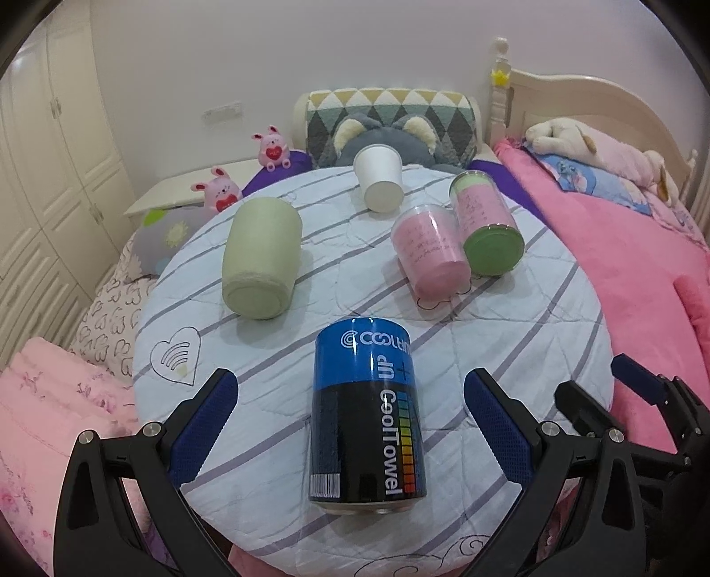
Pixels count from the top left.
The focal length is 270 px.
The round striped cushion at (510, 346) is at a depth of 20.3 cm.
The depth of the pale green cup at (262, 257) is 21.5 cm.
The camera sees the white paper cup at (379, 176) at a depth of 32.3 cm.
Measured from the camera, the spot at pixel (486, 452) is 14.8 cm away.
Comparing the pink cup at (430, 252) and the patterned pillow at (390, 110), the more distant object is the patterned pillow.
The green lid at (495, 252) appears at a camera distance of 23.7 cm.
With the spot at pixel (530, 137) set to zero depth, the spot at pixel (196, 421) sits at -74.6 cm.
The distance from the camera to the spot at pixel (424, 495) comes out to 10.4 cm.
